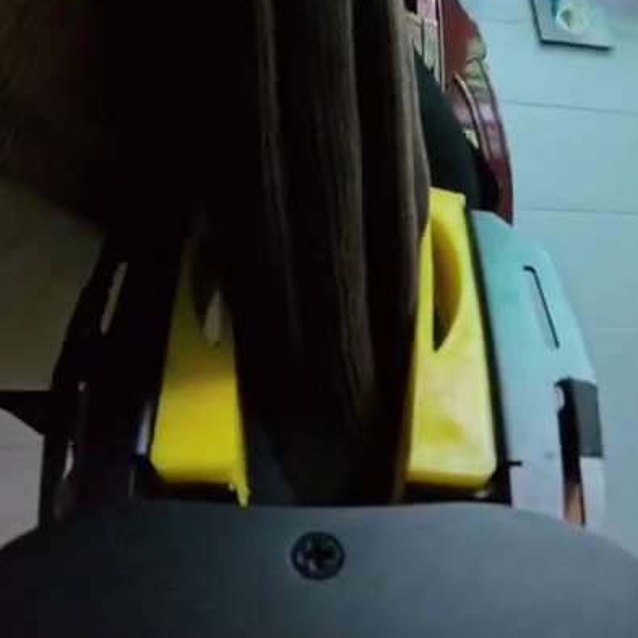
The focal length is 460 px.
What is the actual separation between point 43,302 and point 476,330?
4.49 inches

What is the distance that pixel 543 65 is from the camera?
1881mm

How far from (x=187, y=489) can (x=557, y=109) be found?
2352 millimetres

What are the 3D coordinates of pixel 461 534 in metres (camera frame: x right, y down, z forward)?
(0.018, 0.029, 0.056)

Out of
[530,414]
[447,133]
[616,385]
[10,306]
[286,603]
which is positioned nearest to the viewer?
[286,603]

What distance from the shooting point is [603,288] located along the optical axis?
5.795 ft

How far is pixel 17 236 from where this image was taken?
3.56 inches

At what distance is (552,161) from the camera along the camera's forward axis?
1839 millimetres

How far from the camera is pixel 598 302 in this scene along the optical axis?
5.789 ft

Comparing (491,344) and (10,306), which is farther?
(10,306)

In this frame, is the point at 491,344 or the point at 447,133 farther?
the point at 447,133

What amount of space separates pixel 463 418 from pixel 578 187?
2.162 metres

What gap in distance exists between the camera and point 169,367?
7.8cm

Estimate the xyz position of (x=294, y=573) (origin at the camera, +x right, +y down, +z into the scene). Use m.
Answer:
(-0.003, 0.032, 0.053)

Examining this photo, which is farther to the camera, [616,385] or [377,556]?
[616,385]

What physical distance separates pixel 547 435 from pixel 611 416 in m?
2.064

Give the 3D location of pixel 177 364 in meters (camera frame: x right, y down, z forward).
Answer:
(-0.024, 0.009, 0.079)

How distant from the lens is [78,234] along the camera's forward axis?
0.347ft

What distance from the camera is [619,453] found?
5.585 feet

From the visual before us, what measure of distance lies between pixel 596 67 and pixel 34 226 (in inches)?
102.21

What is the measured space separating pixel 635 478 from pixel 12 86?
2279 millimetres

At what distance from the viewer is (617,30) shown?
6.007ft

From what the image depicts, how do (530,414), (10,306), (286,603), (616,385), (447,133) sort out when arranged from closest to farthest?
(286,603) < (530,414) < (10,306) < (447,133) < (616,385)
